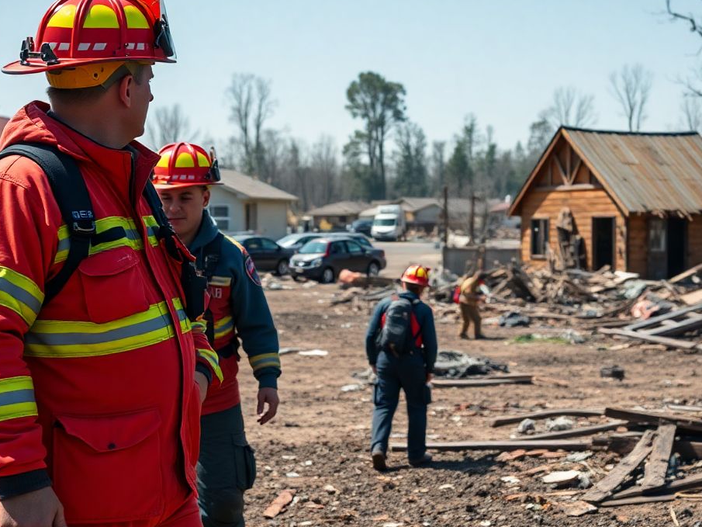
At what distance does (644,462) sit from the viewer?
6.64 metres

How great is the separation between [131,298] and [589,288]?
2169 cm

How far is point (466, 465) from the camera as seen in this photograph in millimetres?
7441

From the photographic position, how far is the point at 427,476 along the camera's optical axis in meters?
7.13

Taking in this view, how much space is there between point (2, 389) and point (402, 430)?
7.11 metres

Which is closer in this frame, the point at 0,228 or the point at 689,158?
the point at 0,228

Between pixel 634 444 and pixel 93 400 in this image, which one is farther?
pixel 634 444

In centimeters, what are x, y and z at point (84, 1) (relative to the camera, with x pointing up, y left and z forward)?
(76, 77, 252)

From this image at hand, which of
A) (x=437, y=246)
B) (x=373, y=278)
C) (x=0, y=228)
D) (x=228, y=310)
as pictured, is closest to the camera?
(x=0, y=228)

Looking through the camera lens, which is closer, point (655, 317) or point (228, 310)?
point (228, 310)

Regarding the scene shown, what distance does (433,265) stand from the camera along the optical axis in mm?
39635

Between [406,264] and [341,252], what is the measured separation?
34.1 feet

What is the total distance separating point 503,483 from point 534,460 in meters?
0.69

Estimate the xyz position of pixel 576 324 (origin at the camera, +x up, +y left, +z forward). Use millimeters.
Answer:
(-1321, -4921, 18524)

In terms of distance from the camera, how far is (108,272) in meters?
2.32

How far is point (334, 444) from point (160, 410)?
5955 millimetres

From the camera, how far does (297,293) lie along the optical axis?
26768mm

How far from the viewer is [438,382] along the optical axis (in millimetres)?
11440

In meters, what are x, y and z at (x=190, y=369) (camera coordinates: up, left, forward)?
(-0.32, 0.48, 2.59)

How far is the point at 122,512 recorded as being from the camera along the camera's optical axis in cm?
231

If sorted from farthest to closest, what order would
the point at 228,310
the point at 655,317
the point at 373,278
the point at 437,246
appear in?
the point at 437,246 > the point at 373,278 > the point at 655,317 > the point at 228,310

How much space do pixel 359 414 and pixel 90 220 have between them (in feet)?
25.2

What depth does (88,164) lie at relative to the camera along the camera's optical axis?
2.45 meters
